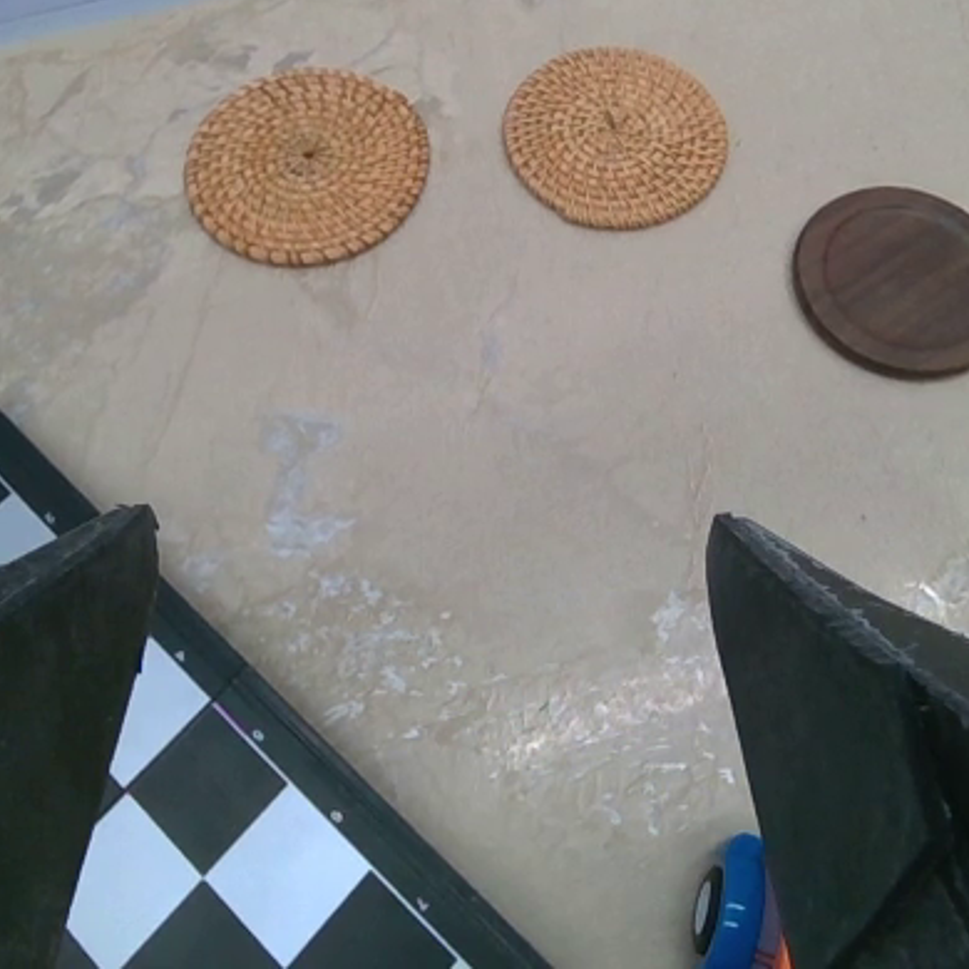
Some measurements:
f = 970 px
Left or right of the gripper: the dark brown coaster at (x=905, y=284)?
right
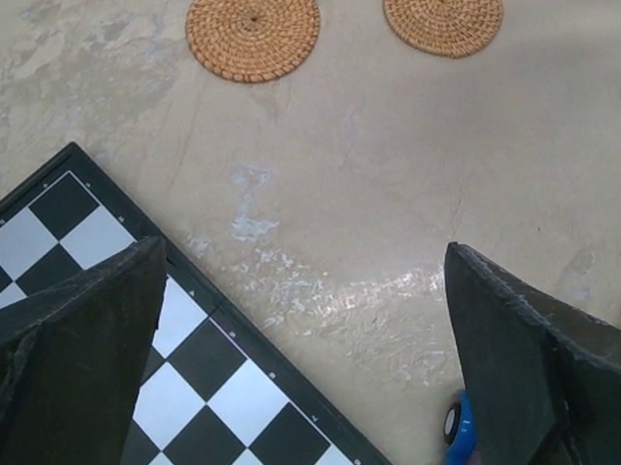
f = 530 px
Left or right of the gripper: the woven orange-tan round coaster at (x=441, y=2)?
right
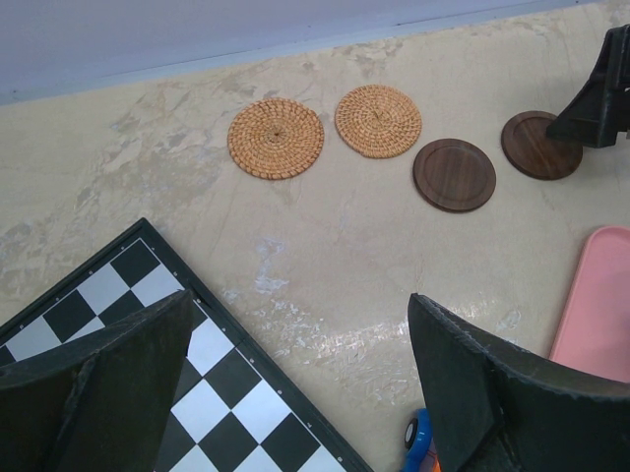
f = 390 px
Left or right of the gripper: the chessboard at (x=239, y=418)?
left
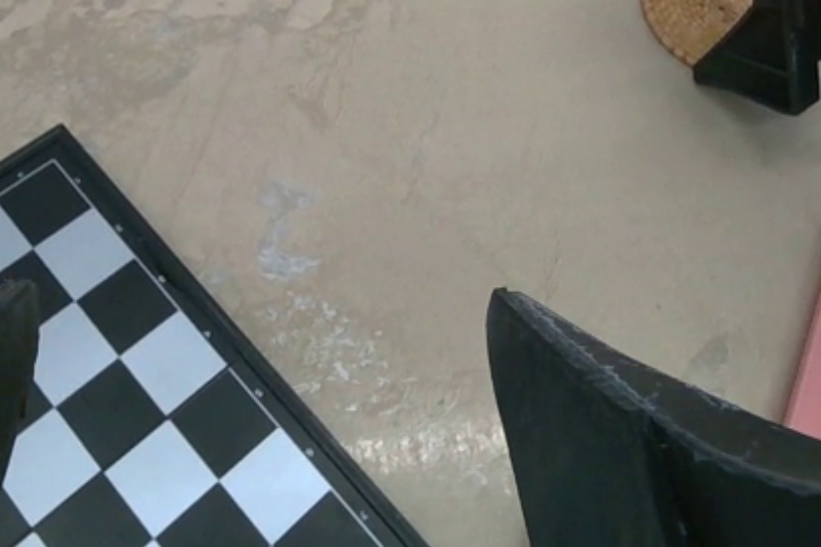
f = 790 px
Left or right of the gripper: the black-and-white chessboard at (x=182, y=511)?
left
